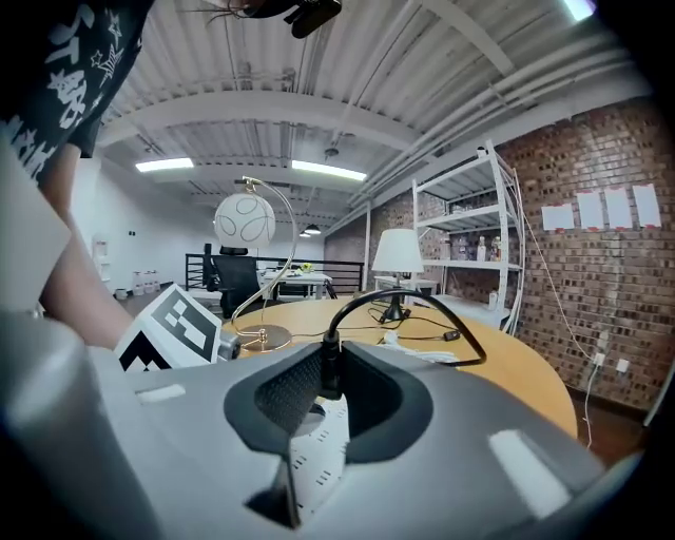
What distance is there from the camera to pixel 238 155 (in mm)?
2153

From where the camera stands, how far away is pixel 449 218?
113.8 cm

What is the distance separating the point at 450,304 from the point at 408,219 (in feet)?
5.004

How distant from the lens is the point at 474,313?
94.1cm

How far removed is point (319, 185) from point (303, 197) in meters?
0.985

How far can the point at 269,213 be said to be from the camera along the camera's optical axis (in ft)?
0.967

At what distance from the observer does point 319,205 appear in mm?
4131

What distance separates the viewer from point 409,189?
2273mm

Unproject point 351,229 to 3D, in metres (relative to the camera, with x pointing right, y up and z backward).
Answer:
(0.367, 1.004, -4.273)

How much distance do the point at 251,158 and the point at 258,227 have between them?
3.070 meters

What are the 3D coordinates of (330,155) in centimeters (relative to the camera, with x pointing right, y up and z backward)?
(-9.5, 136.6, -173.3)

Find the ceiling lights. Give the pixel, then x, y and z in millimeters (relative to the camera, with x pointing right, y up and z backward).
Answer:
(322, 170), at (-219, 1304, -1969)

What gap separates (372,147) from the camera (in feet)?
6.742

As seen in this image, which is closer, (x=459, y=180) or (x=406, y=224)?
(x=459, y=180)

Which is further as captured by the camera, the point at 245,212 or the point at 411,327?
the point at 411,327

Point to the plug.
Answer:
(330,365)

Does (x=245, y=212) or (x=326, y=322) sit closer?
(x=245, y=212)

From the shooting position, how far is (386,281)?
2.081 metres

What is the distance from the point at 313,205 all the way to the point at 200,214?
332.1 cm
